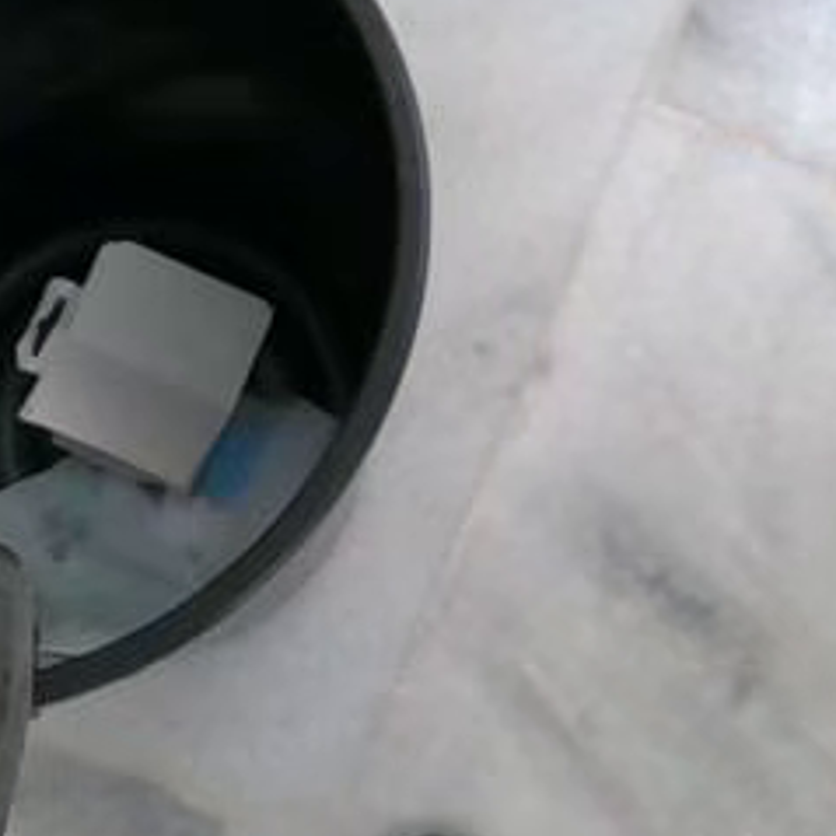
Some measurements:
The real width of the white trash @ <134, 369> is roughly 10.3 centimeters.
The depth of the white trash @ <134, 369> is 66.8 centimeters.
